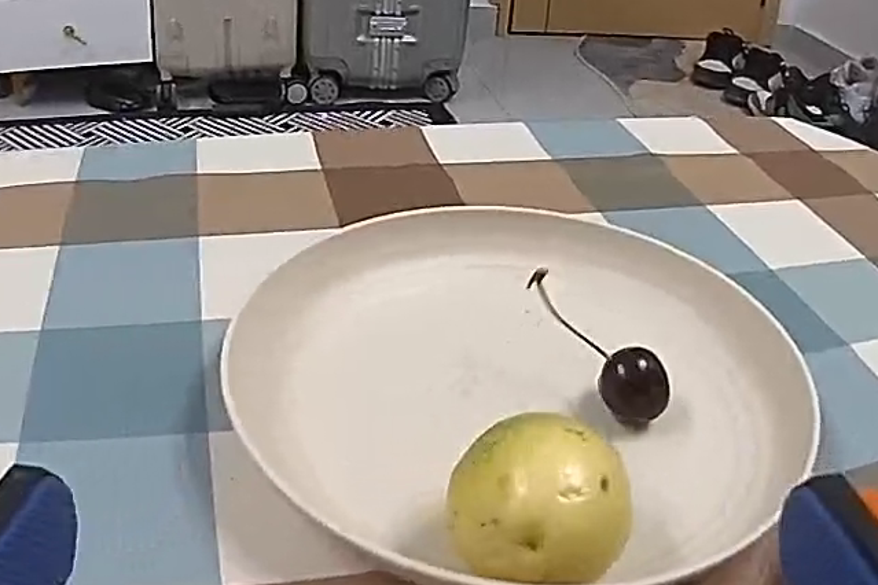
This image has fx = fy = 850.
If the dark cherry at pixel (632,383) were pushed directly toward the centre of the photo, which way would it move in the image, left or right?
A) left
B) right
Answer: A
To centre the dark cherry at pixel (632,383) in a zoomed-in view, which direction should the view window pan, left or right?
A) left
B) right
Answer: B
